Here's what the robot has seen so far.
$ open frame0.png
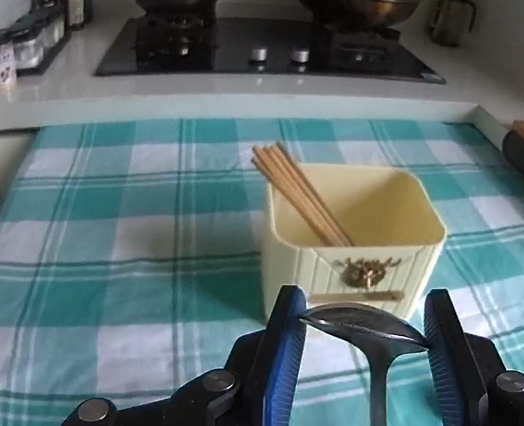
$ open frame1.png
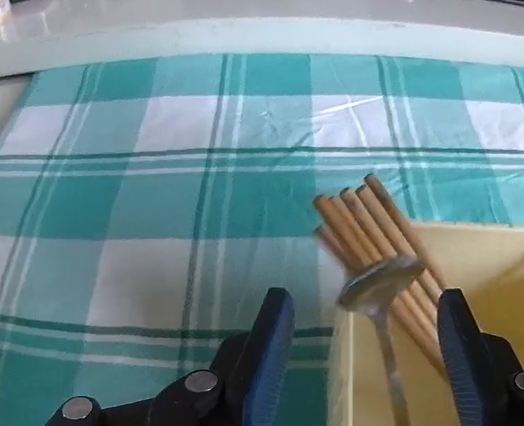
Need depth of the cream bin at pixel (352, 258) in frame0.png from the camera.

0.357 m

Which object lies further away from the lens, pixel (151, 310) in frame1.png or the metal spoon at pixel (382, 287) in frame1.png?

Pixel (151, 310) in frame1.png

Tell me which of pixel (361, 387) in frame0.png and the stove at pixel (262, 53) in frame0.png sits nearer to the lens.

Pixel (361, 387) in frame0.png

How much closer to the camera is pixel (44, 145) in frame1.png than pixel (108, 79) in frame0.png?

0.332 m

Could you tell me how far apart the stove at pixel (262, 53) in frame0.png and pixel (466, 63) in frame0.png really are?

0.609 m

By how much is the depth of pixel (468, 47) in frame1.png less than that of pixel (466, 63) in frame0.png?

0.596 m

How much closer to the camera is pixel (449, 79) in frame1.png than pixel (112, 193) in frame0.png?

0.150 m

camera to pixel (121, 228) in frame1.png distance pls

0.350 m

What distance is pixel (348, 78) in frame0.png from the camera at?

0.830 m

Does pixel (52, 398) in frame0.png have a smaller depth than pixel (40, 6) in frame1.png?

Yes

